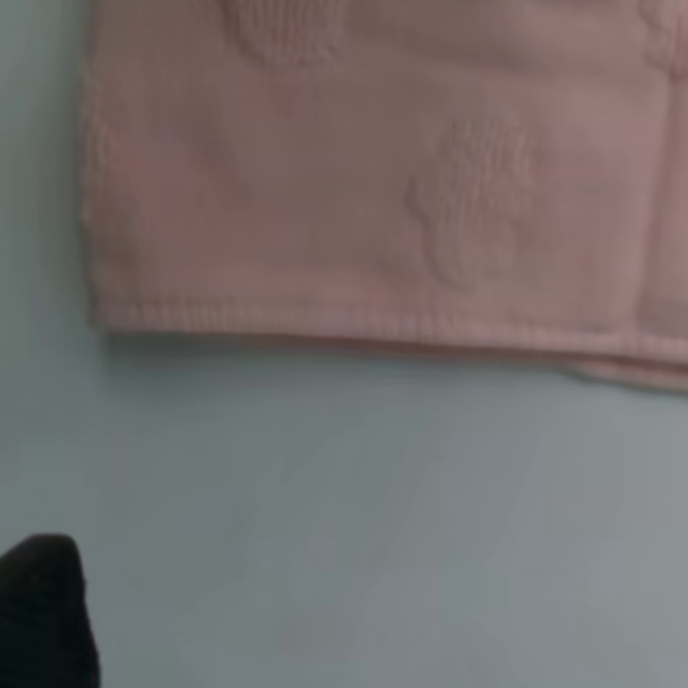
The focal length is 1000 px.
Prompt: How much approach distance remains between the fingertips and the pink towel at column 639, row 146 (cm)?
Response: Roughly 11.1 cm

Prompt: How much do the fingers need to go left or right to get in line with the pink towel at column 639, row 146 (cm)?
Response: Right 4.3 cm

